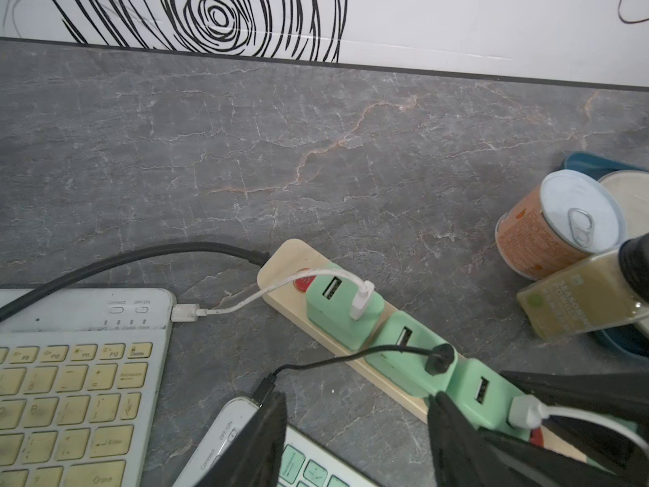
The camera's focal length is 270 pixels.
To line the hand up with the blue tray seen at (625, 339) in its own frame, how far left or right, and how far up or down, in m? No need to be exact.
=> 0.24 m right, 0.09 m down.
